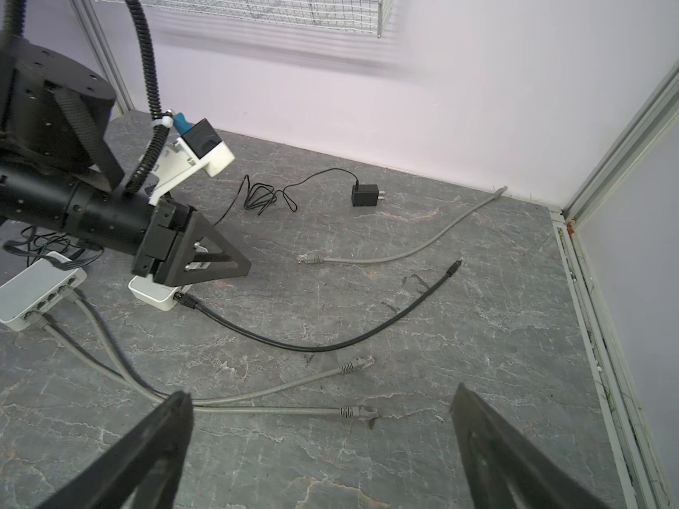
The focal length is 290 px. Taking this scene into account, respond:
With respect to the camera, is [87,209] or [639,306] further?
[639,306]

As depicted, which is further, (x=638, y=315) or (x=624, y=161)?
(x=624, y=161)

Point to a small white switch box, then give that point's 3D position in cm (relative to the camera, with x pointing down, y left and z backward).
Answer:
(151, 295), at (5.4, 26.6, -38.9)

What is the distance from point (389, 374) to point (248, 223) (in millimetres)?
342

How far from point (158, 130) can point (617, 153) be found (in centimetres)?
72.7

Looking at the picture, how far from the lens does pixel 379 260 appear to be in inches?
19.07

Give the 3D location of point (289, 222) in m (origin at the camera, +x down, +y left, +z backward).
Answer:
(-0.058, 0.095, -0.535)

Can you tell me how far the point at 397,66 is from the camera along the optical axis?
0.56 metres

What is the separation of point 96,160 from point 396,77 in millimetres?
549

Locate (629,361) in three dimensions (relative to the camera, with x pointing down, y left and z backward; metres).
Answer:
(0.147, -0.423, -0.449)

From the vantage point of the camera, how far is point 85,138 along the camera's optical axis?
0.629ft

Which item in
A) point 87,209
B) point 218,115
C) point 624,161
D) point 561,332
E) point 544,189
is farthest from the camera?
point 218,115

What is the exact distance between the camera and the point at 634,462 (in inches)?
13.98

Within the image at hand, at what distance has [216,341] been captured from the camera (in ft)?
1.24

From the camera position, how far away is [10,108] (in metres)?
0.17

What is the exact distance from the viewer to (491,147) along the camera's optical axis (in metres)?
0.61

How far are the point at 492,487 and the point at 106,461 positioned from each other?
0.319 ft

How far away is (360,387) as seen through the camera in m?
0.36
